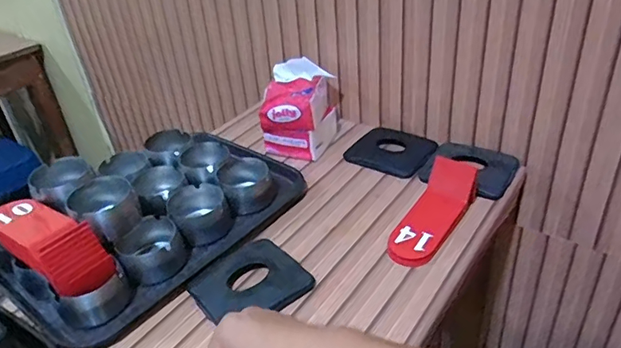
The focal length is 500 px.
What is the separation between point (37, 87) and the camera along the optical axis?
162.8 centimetres

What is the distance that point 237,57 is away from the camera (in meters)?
1.08

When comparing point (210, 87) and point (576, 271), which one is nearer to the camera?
point (576, 271)

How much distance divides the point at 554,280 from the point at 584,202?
171mm

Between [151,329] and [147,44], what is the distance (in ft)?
2.86

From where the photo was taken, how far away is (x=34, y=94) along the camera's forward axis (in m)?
1.65

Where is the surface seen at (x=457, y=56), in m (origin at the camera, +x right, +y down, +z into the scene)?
(0.228, -0.183, 0.780)

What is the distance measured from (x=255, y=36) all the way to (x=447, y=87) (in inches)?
16.20

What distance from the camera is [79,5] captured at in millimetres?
1344

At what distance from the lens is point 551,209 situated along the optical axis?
32.38 inches

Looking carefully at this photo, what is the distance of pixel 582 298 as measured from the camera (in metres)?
0.88

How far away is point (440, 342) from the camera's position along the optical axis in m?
1.01

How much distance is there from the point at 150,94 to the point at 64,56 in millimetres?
359

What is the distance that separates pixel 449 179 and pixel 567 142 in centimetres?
20.9

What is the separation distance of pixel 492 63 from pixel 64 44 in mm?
1240

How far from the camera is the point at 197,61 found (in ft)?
3.87

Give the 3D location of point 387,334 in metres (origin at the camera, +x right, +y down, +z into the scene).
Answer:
(0.086, 0.180, 0.565)

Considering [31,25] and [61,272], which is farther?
[31,25]

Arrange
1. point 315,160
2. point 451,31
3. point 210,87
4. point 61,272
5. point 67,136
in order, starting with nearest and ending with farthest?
point 61,272
point 451,31
point 315,160
point 210,87
point 67,136

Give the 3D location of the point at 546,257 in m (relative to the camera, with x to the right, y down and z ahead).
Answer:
(0.409, 0.144, 0.871)

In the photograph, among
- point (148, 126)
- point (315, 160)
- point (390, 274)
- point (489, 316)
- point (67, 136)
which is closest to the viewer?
point (390, 274)

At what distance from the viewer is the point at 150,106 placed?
4.569 ft

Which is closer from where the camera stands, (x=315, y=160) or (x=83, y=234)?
(x=83, y=234)
